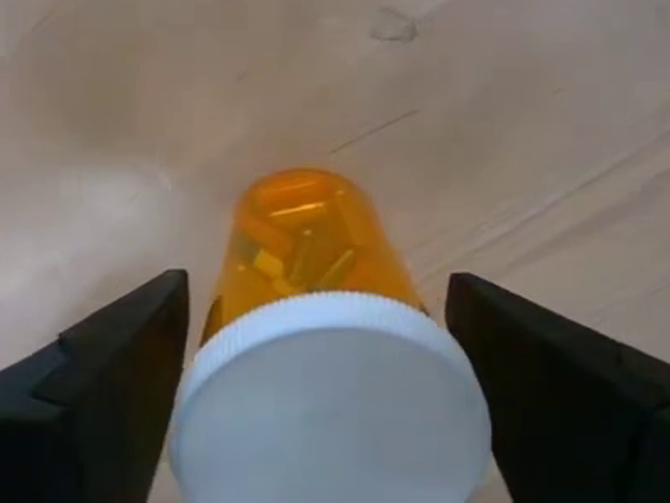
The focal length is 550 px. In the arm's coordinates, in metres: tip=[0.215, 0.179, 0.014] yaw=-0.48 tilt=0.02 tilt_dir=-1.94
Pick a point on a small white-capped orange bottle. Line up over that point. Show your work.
Small white-capped orange bottle: pixel (316, 336)
Going straight down, the gripper lands at: (329, 298)
Gap right in the image ≈ -0.005 m
Gap up in the image ≈ 0.016 m (as if seen from straight overhead; perspective puts the point's pixel below the landing spot)
Image right, in the arm's axes = (cos(yaw), sin(yaw)) = (cos(-0.48), sin(-0.48)) = (0.887, -0.462)
Image up, in the arm's axes = (-sin(yaw), cos(yaw)) = (0.462, 0.887)
Move = gap right · image right + gap up · image up = -0.005 · (0.887, -0.462) + 0.016 · (0.462, 0.887) = (0.003, 0.017) m
New position = tip + move = (0.215, 0.179) + (0.003, 0.017) = (0.218, 0.196) m
Distance to move = √(0.003² + 0.017²) = 0.017 m
Lined up already (within 0.02 m)? 0.017 < 0.02, so yes
